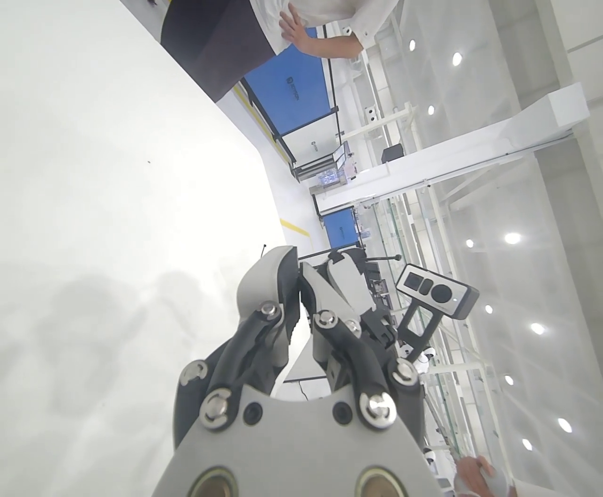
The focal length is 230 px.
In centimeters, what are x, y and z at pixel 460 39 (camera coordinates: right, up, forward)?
(212.1, 276.4, 252.6)

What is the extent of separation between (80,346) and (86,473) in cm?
8.4

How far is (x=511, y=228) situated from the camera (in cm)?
268.6

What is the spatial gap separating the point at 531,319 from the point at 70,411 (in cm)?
417.3

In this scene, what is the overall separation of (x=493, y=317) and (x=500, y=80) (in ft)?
10.632

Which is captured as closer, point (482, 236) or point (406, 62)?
point (482, 236)

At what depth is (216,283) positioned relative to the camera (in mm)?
330

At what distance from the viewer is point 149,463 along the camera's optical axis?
170 mm

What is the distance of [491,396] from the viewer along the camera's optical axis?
3.642m

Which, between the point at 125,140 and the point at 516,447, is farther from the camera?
the point at 516,447

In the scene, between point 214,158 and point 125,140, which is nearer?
point 125,140

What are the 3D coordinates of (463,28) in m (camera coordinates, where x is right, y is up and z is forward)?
(2.105, 2.829, 2.426)

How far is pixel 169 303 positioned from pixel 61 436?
131 millimetres

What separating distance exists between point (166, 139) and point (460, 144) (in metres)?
3.213

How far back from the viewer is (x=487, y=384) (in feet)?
11.818

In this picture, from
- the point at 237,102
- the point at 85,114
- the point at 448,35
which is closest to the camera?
the point at 85,114

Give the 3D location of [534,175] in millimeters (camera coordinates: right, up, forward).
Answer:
(2644, 910, 2230)

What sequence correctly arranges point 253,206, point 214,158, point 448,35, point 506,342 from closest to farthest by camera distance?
point 214,158 → point 253,206 → point 448,35 → point 506,342

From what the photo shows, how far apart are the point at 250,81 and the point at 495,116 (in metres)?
2.838

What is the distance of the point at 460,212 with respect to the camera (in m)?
3.568

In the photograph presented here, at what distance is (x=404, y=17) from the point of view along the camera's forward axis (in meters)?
3.408

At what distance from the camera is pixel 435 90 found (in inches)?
128.73

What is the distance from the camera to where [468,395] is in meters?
4.069
